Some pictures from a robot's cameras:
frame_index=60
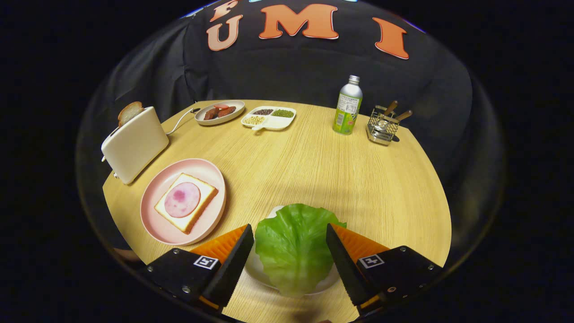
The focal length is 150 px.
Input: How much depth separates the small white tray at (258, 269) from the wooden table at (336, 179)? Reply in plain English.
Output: About 13.9 cm.
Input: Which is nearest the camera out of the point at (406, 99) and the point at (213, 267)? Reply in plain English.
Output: Closer: the point at (213, 267)
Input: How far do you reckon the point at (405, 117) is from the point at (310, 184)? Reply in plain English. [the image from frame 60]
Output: Somewhere around 31.0 cm.
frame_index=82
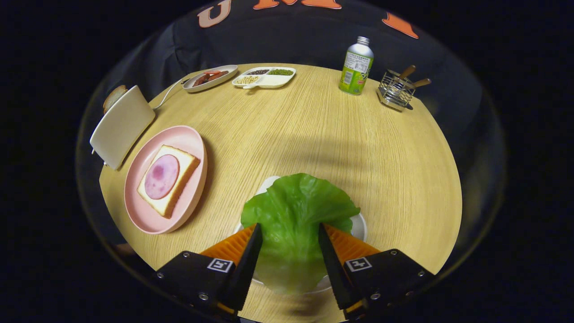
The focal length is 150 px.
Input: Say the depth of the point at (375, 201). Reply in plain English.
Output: The depth is 17.5 cm.
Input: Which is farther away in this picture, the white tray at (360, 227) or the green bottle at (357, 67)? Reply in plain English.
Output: That's the green bottle.
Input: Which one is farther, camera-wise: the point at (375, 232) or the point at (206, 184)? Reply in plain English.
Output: Farther: the point at (206, 184)
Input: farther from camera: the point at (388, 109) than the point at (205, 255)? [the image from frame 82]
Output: yes
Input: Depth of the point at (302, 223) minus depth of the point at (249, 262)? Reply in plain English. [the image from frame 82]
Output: It's 5.1 cm deeper.
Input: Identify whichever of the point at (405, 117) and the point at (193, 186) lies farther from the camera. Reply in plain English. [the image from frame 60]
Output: The point at (405, 117) is farther.
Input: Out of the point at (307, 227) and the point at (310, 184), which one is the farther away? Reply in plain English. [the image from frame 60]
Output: the point at (310, 184)
